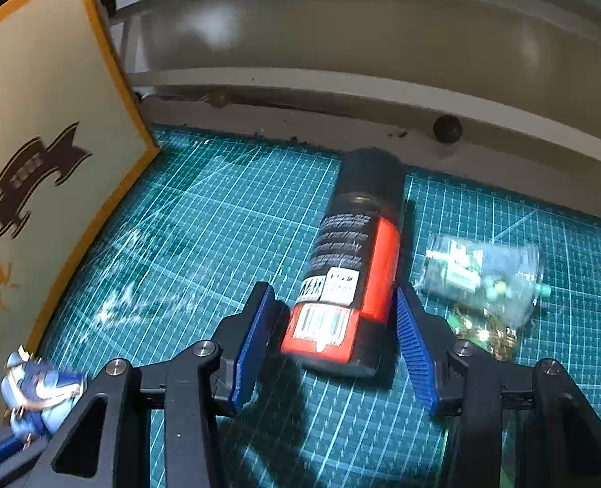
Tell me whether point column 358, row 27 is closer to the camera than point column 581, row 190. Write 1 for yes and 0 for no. 0
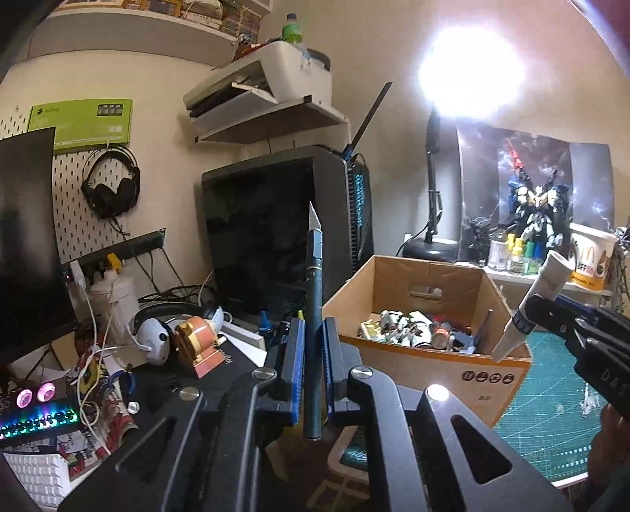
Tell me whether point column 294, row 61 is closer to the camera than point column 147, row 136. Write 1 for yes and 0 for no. 1
